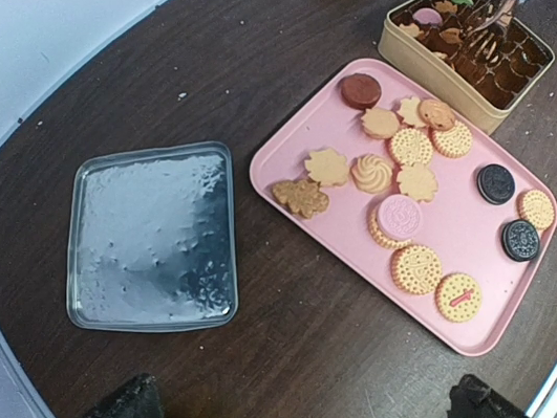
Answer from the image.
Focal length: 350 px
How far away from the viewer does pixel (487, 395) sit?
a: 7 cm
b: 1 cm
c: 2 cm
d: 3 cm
a: 7 cm
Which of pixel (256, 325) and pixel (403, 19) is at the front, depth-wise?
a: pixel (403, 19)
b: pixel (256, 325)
b: pixel (256, 325)
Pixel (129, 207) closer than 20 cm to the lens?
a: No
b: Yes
a: No
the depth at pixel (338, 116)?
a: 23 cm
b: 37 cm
b: 37 cm
